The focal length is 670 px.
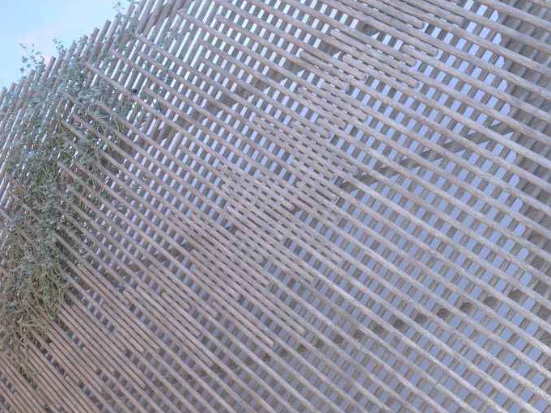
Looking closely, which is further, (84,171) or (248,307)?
(84,171)

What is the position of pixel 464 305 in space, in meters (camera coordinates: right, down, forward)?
(0.88, 0.43, 3.11)

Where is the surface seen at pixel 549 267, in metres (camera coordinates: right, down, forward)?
(1.19, 0.24, 2.93)

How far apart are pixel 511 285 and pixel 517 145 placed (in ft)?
2.01

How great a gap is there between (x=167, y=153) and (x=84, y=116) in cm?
87

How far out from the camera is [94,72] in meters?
5.02

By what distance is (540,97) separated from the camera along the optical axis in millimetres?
3216

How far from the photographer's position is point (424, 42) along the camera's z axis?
368cm

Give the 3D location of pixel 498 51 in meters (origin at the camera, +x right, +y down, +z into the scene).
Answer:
(1.00, -0.65, 3.35)

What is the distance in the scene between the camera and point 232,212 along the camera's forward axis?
3956 mm

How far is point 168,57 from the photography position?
15.2ft

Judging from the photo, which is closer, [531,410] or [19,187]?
[531,410]

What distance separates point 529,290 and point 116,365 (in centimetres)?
251

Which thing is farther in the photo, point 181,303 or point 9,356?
point 9,356

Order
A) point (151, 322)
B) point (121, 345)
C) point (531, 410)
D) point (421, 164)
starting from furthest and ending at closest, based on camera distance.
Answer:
point (151, 322) → point (121, 345) → point (421, 164) → point (531, 410)

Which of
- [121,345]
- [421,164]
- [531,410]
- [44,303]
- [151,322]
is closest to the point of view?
[531,410]

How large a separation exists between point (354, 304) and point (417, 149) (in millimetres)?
789

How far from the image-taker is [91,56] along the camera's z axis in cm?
518

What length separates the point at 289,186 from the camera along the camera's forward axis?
3.78 m

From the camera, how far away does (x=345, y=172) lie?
11.9 ft

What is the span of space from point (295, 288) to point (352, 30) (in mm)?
1891

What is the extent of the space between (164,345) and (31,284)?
3.72 feet

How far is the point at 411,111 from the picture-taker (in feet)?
11.5
